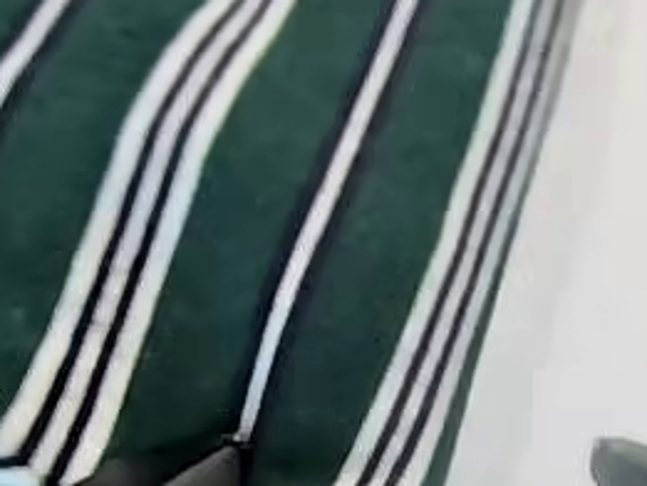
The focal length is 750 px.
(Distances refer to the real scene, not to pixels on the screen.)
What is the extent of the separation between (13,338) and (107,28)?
1.99 inches

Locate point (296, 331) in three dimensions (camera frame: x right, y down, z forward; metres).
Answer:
(-0.004, 0.013, 0.107)

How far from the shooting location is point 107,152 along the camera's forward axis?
11.6cm

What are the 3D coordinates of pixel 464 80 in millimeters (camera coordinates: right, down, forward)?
(23, -26, 128)

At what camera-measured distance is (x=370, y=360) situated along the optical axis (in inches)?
4.19

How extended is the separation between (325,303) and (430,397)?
21 millimetres

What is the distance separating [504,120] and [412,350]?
45mm

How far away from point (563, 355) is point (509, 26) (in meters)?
0.057

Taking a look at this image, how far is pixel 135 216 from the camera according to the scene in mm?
113

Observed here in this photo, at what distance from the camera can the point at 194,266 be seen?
0.111 m

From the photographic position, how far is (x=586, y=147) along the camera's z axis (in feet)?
0.450

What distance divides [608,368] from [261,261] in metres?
0.061

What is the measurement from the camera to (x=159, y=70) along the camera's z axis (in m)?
0.123

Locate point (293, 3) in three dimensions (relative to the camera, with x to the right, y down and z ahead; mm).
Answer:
(-4, -38, 131)

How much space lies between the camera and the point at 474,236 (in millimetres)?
119

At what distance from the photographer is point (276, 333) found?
0.349ft

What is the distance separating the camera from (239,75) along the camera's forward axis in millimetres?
123

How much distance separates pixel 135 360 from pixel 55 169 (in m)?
0.030
